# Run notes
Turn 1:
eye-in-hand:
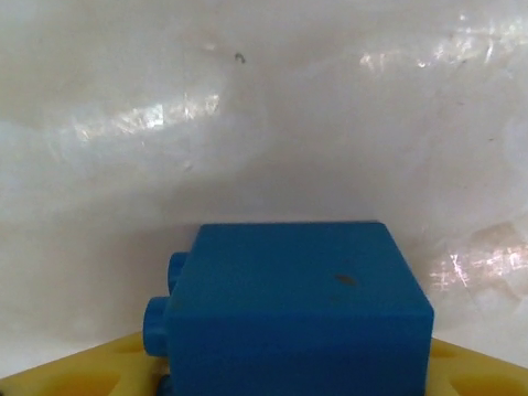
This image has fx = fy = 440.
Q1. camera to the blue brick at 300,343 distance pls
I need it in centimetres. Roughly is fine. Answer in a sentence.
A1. From the lens, the blue brick at 300,343 is about 7 cm away.

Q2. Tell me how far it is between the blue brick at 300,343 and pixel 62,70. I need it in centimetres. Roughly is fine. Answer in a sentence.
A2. The distance separating the blue brick at 300,343 and pixel 62,70 is roughly 6 cm.

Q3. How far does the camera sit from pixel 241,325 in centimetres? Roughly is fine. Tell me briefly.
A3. The camera is separated from pixel 241,325 by 6 cm.

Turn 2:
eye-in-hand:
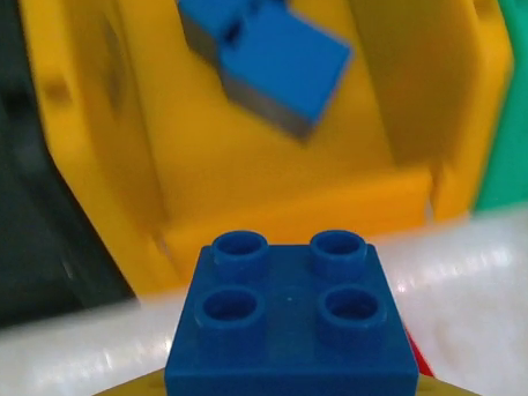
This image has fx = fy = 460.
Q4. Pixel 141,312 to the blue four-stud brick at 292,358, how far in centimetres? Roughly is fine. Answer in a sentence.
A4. The actual distance between pixel 141,312 and the blue four-stud brick at 292,358 is close to 14 cm.

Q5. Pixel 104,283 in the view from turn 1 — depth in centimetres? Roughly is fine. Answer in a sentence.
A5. Pixel 104,283 in the view from turn 1 lies at roughly 10 cm from the camera.

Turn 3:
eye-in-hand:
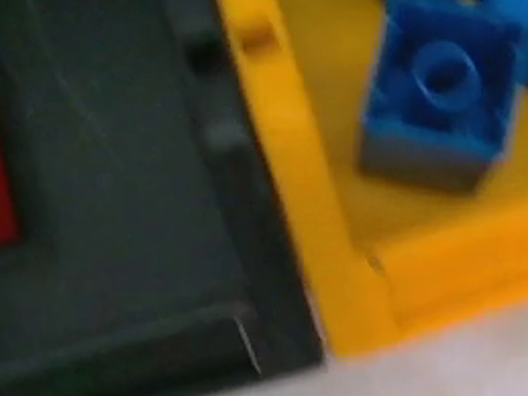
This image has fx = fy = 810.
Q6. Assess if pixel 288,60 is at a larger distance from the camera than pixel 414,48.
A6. no

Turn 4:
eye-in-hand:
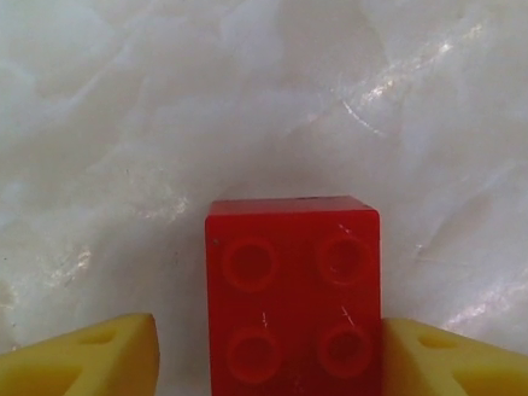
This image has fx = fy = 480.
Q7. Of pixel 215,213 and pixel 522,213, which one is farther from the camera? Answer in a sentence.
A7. Of the two, pixel 522,213 and pixel 215,213, the farther is pixel 522,213.

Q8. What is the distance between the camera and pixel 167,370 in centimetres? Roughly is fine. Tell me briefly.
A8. Pixel 167,370 appears at a camera distance of 11 cm.

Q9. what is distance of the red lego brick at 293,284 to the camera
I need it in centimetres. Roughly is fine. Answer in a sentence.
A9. The depth at the red lego brick at 293,284 is 8 cm.

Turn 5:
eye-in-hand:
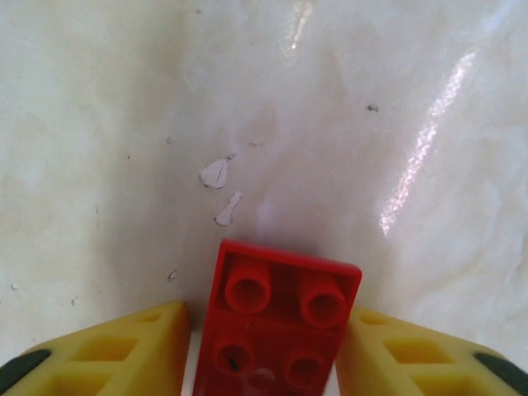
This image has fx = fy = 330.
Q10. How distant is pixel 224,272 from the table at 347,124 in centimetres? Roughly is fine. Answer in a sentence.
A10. Pixel 224,272 lies at a distance from the table at 347,124 of about 5 cm.

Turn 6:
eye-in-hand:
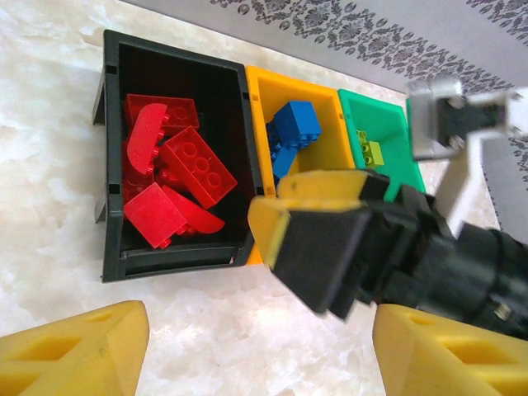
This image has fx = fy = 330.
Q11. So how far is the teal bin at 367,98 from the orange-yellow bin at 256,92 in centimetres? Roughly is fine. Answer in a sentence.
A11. A string stretched from the teal bin at 367,98 to the orange-yellow bin at 256,92 would measure 16 cm.

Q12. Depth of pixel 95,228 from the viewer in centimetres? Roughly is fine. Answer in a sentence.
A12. From where the picture was taken, pixel 95,228 is about 27 cm away.

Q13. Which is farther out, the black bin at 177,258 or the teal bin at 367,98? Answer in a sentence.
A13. Seen from the camera, of the black bin at 177,258 and the teal bin at 367,98 the further one is the teal bin.

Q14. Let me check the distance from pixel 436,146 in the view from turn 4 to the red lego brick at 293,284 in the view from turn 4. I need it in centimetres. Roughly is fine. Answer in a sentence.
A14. Between pixel 436,146 in the view from turn 4 and the red lego brick at 293,284 in the view from turn 4, the distance is 5 cm.

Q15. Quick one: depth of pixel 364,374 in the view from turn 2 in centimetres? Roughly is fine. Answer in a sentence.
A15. Pixel 364,374 in the view from turn 2 appears at a camera distance of 5 cm.

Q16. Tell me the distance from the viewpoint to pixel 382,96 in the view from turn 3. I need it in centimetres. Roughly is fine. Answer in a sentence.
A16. The depth at pixel 382,96 in the view from turn 3 is 18 cm.

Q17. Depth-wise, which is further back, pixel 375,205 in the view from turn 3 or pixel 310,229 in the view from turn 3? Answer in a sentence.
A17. Between pixel 375,205 in the view from turn 3 and pixel 310,229 in the view from turn 3, the greater distance from the camera belongs to pixel 375,205 in the view from turn 3.

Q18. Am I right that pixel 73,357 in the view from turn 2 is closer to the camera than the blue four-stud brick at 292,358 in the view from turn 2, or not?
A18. no

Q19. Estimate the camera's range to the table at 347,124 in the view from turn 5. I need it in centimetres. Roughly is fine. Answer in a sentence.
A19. The camera is separated from the table at 347,124 in the view from turn 5 by 8 cm.

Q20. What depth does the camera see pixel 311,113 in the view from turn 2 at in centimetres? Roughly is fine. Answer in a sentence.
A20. The range from the camera to pixel 311,113 in the view from turn 2 is 16 cm.

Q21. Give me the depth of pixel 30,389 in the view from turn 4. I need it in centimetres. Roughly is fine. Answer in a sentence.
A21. From the lens, pixel 30,389 in the view from turn 4 is about 7 cm away.

